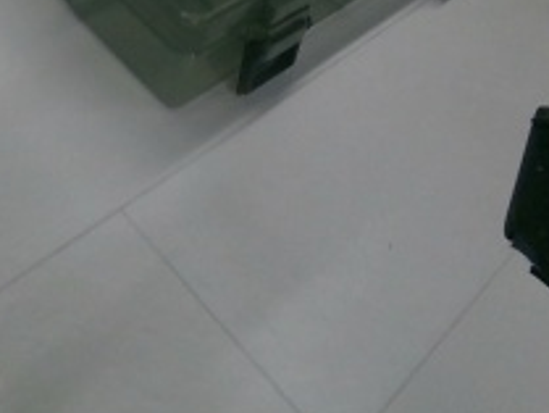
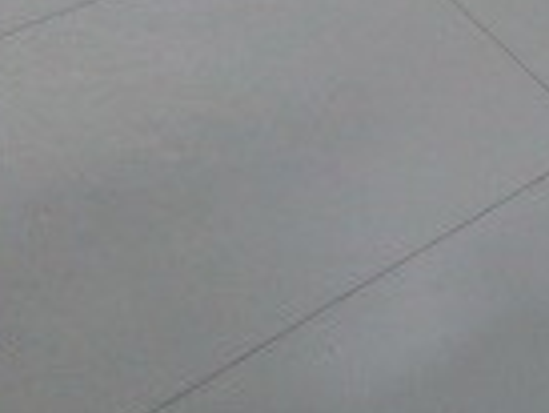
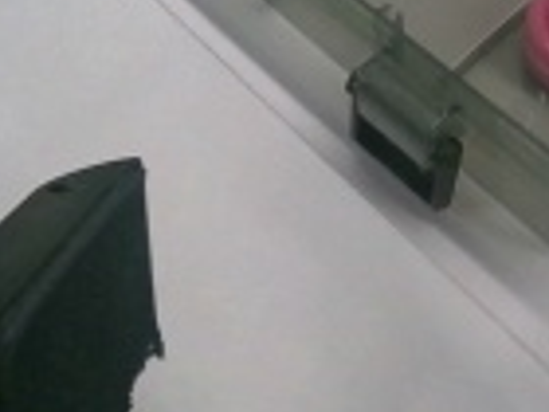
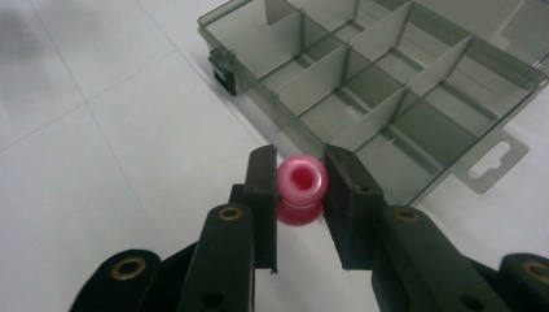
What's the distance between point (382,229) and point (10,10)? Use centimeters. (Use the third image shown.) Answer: around 11.6 centimetres
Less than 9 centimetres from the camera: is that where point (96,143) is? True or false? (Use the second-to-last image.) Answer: false
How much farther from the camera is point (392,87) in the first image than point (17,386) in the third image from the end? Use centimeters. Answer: 7.9 centimetres
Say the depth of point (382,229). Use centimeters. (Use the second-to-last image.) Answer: around 18.5 centimetres
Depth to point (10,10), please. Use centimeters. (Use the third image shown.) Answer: around 22.9 centimetres
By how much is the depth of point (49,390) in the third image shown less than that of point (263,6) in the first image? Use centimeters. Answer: 10.0 centimetres
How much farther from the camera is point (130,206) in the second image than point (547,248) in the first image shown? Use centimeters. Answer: 8.2 centimetres
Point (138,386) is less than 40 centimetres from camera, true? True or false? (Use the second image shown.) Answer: true
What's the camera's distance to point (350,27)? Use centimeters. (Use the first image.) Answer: around 24.0 centimetres
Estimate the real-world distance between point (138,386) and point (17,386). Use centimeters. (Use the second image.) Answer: around 2.0 centimetres
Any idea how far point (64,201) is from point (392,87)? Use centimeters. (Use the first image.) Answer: around 13.4 centimetres
